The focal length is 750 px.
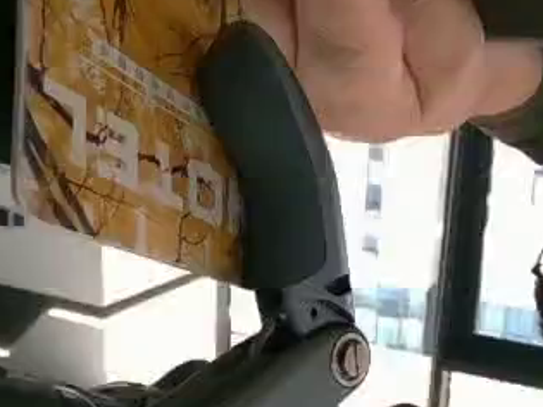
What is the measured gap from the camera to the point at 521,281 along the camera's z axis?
3354 millimetres

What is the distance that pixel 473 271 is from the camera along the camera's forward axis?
341.2 centimetres

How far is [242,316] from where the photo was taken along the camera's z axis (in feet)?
13.226

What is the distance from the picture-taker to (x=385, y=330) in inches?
144.76

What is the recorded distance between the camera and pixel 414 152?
3.523 m
